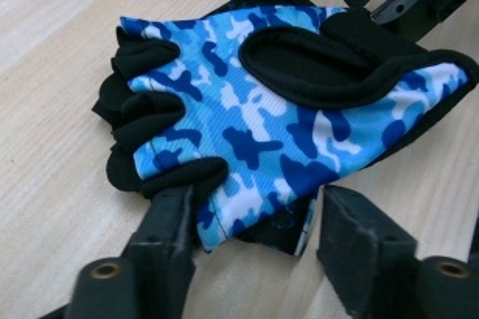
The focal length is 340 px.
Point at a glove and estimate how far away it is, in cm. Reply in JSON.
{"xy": [263, 97], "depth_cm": 11.4}
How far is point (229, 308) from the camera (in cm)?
10.3
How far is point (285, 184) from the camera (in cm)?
10.0
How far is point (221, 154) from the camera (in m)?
0.097
